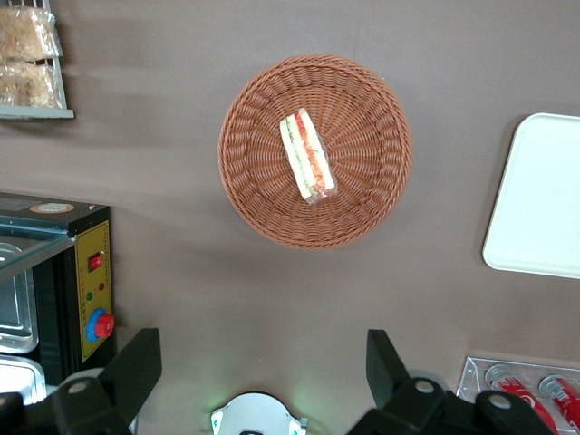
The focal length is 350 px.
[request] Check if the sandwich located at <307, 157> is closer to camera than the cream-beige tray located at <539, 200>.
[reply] Yep.
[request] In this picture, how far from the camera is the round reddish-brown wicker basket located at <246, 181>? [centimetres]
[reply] Approximately 58.2 centimetres.
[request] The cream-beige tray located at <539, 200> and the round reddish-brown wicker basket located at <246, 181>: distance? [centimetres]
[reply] Approximately 49.6 centimetres.
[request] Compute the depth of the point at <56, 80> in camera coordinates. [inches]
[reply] Approximately 21.7 inches.
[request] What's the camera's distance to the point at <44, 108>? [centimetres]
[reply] Approximately 55.1 centimetres.
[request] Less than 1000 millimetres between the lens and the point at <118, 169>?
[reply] Yep.
